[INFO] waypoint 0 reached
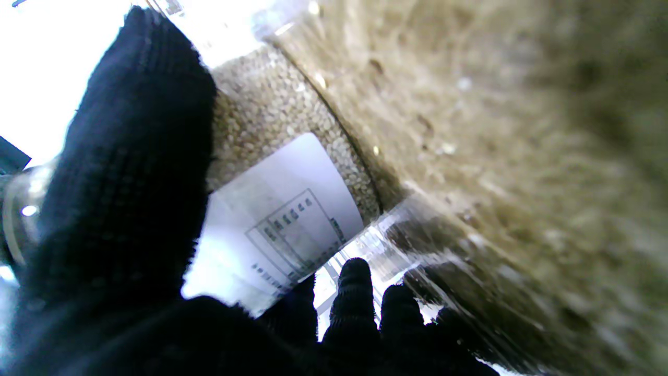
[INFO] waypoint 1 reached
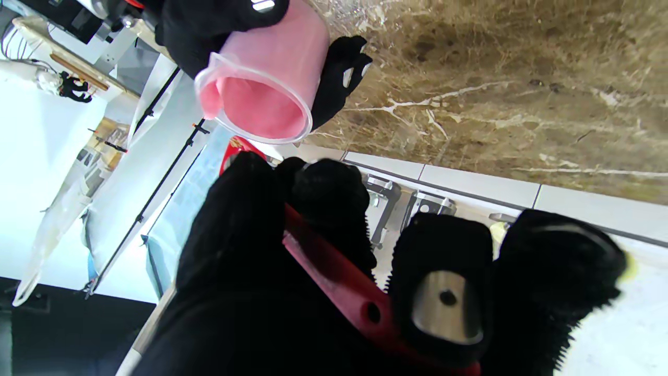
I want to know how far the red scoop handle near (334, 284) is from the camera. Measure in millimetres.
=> approx. 71 millimetres
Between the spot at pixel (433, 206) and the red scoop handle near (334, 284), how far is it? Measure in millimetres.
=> approx. 606 millimetres
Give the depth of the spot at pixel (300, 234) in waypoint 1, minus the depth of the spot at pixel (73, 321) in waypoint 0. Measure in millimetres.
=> 34 millimetres
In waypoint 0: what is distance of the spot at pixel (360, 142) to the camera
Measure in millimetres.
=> approx. 82 millimetres
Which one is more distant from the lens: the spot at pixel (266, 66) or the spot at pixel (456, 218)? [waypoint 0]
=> the spot at pixel (266, 66)
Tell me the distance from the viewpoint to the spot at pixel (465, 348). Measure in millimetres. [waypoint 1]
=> approx. 52 millimetres
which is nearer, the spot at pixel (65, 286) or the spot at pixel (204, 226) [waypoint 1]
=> the spot at pixel (204, 226)
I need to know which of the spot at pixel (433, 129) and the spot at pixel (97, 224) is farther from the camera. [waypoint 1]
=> the spot at pixel (97, 224)
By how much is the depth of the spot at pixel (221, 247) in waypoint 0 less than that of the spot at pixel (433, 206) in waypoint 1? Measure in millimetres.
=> 558 millimetres
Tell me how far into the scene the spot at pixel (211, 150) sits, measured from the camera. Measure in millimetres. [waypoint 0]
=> approx. 73 millimetres
